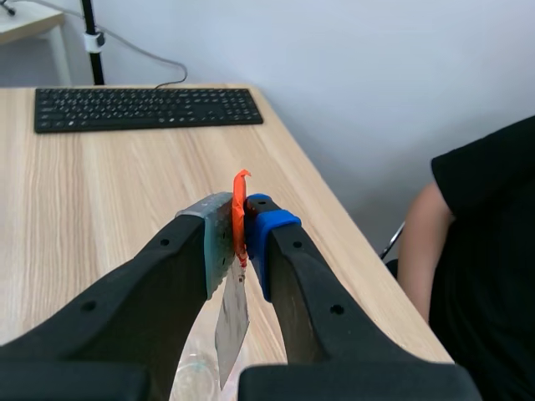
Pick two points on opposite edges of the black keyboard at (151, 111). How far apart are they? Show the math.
Physical size ~ 40.7 cm
Edges: (35, 111), (258, 111)
Apparent size = 258 - 35 = 223 px
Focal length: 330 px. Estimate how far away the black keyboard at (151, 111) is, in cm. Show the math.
Depth = focal length * physical size / apparent size = 330 * 40.7 / 223 = 60.2 cm
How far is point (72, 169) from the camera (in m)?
0.506
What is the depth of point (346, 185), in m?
0.913
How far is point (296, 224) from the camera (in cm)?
10.1
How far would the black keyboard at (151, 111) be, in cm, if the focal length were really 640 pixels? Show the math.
Depth = focal length * physical size / apparent size = 640 * 40.7 / 223 = 116.8 cm
